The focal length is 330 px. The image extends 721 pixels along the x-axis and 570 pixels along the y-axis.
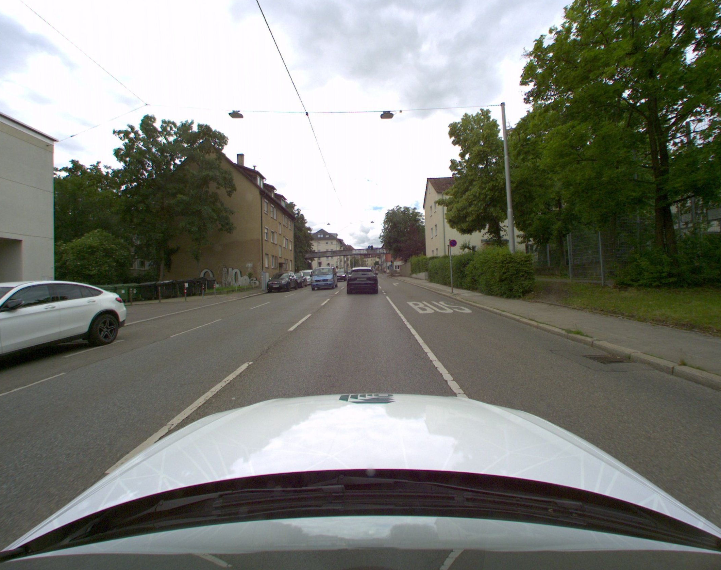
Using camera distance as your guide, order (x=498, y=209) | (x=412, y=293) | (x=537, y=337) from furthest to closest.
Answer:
1. (x=498, y=209)
2. (x=412, y=293)
3. (x=537, y=337)

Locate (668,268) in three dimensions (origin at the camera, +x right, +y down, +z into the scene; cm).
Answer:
(976, -54, 1042)

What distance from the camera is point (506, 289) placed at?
14024mm

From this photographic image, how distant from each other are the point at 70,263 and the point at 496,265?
31.4m

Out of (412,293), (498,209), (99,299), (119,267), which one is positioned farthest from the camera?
(119,267)

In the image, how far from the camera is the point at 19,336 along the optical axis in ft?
20.0

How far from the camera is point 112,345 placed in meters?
7.96

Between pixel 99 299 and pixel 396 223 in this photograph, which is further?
pixel 396 223

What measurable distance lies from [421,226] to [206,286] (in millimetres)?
42015

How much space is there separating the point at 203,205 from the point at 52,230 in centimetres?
1082

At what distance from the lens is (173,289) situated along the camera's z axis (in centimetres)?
2615

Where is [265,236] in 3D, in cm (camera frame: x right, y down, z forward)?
(-1010, -511, 3467)

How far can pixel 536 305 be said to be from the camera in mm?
10975

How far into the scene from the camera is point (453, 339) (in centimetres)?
699

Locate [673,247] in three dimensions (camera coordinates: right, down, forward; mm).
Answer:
(10266, -1208, 10747)

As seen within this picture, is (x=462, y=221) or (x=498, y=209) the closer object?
(x=498, y=209)

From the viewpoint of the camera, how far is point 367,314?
11.2m

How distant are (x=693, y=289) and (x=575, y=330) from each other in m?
6.50

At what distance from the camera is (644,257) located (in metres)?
10.9

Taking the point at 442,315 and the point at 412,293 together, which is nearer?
the point at 442,315

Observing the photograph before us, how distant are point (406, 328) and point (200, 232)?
84.4 feet

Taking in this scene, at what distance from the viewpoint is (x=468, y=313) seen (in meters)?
11.0

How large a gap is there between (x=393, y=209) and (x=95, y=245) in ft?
141
